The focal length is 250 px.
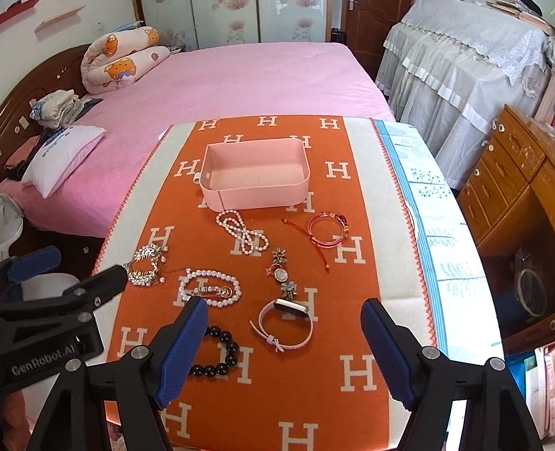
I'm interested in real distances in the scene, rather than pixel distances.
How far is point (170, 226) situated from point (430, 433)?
423 mm

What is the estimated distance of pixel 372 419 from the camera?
21.3cm

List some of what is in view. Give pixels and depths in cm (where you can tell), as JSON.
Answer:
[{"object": "pink bed", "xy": [239, 75], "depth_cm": 117.2}, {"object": "pink band watch", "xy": [286, 321]}, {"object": "draped cabinet", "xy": [465, 63], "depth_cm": 84.3}, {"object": "empty pink box", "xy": [256, 176], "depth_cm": 45.5}, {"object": "wooden dresser", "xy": [539, 202]}]

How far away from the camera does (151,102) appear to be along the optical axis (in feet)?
3.503

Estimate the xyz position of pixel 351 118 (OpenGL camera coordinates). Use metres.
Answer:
(0.186, 0.273, -0.583)

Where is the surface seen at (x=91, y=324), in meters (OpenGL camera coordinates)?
(-0.081, -0.041, -0.082)

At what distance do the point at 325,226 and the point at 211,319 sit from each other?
21.6 centimetres

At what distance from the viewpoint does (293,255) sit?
0.355 metres

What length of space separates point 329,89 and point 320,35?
1.822 meters

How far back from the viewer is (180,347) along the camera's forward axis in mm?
82

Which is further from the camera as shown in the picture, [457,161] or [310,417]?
[457,161]

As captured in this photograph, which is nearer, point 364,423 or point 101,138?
point 364,423

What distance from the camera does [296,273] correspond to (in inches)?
13.29

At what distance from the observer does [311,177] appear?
1.483 feet

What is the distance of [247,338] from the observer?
28.6 cm

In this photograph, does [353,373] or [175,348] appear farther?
[353,373]

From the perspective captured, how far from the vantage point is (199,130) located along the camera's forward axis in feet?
1.907

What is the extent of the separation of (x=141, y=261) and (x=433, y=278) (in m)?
0.453
